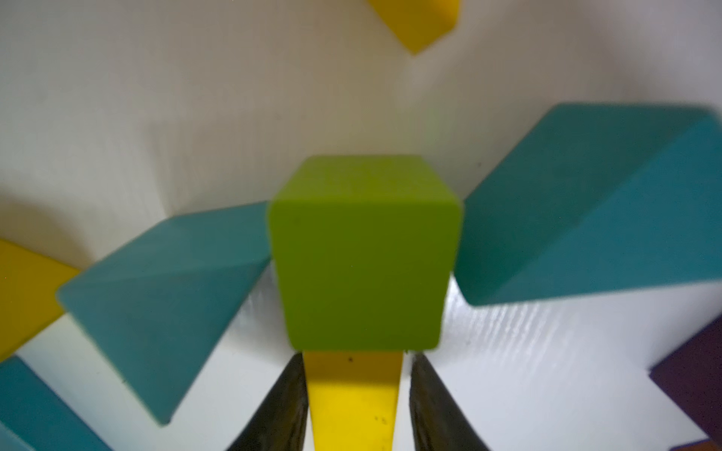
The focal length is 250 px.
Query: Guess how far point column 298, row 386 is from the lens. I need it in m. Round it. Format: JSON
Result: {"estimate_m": 0.08}
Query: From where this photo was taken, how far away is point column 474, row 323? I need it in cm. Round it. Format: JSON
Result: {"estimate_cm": 9}
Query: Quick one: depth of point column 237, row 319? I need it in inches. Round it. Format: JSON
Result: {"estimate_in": 3}
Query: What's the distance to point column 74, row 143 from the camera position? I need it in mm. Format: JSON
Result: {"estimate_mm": 62}
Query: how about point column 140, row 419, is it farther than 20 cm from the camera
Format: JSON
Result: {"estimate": false}
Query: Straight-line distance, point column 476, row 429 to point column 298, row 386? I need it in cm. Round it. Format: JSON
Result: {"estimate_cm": 9}
